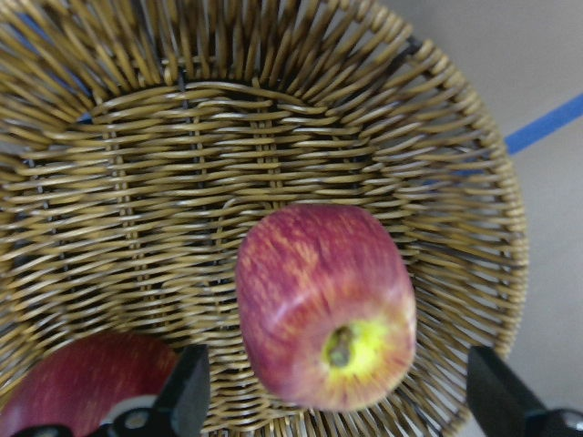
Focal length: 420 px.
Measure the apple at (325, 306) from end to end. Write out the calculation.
True span ≈ 7.1 cm
Edges: (324, 205), (328, 411)
Apparent span = √((328 - 324)² + (411 - 205)²) = 206 px
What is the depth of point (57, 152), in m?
0.165
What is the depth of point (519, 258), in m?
0.166
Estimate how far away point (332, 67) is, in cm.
15.3
